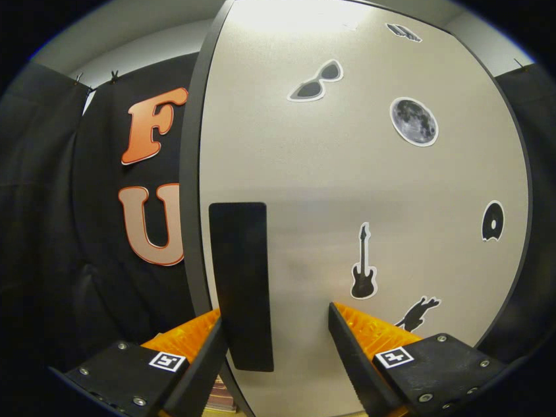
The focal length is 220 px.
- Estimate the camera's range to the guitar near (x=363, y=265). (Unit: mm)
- Looks like 135 millimetres.
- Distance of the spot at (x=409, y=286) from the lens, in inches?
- Estimated at 5.3 inches.
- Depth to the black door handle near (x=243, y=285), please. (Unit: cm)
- The black door handle near (x=243, y=285) sits about 10.9 centimetres away.
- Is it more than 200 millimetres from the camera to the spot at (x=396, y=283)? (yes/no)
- no
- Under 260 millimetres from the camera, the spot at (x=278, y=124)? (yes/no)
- yes
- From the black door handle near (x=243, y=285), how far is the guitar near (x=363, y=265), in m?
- I'd say 0.083 metres.
